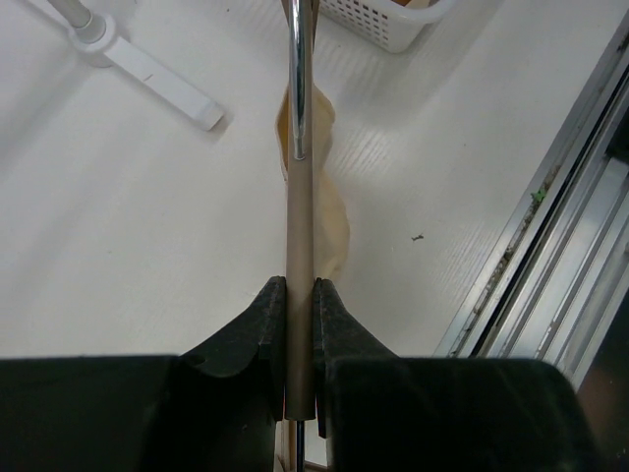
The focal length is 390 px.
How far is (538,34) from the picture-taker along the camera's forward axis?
1.417 ft

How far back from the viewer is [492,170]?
0.405 meters

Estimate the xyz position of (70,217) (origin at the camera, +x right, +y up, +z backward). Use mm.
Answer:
(-267, 26, -412)

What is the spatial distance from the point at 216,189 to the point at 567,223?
0.367 meters

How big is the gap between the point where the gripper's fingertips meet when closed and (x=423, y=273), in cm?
26.5

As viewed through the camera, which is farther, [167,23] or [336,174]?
[167,23]

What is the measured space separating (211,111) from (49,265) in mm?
237

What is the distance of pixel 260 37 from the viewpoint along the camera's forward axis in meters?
0.444

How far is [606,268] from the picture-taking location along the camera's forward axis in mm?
378

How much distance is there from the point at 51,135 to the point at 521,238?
1.728 feet

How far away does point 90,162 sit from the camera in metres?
0.424

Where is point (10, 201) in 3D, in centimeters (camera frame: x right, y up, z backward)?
(-33.8, 4.4, -41.8)

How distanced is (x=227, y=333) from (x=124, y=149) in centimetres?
40.6

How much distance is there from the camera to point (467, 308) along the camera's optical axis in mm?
381

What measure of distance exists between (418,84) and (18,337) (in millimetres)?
502

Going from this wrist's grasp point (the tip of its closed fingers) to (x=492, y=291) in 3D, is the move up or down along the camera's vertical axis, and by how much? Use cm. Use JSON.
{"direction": "down", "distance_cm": 3.4}

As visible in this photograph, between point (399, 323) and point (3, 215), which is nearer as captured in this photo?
point (399, 323)

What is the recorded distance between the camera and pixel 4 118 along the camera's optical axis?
0.437 meters

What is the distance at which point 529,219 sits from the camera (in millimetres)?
397

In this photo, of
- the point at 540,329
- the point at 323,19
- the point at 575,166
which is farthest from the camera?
the point at 323,19

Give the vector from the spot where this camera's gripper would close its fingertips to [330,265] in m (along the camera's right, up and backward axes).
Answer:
(0.019, -0.007, -0.230)

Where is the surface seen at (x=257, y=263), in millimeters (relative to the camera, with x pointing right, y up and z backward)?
(-61, -22, -396)

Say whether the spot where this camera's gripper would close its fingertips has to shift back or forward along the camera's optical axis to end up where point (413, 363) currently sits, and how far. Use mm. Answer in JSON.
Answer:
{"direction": "back", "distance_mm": 116}

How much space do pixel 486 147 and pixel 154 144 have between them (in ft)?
1.190

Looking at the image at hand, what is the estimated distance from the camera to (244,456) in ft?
0.209

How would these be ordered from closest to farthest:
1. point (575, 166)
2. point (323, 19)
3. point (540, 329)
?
1. point (540, 329)
2. point (575, 166)
3. point (323, 19)

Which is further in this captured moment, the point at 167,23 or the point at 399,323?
the point at 167,23
